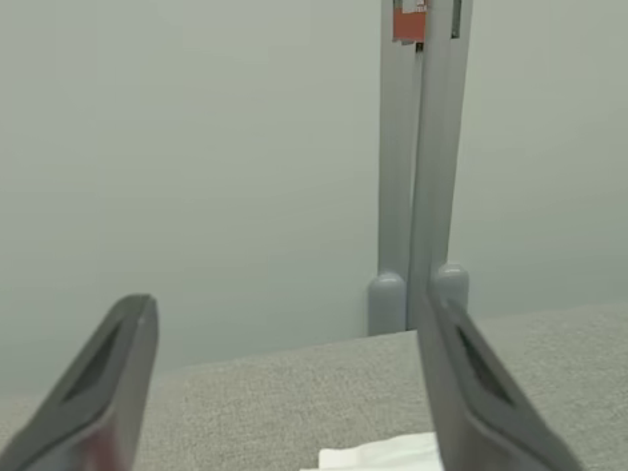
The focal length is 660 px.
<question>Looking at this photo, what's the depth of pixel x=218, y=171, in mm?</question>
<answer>574 millimeters</answer>
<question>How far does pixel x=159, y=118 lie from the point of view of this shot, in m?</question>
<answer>0.543 meters</answer>
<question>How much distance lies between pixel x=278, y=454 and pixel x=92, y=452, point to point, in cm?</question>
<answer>21.0 centimeters</answer>
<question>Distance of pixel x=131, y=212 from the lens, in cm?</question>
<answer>57.2 centimeters</answer>
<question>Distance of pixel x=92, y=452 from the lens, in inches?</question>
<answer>2.9 inches</answer>
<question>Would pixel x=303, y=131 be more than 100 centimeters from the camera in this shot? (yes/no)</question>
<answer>No</answer>
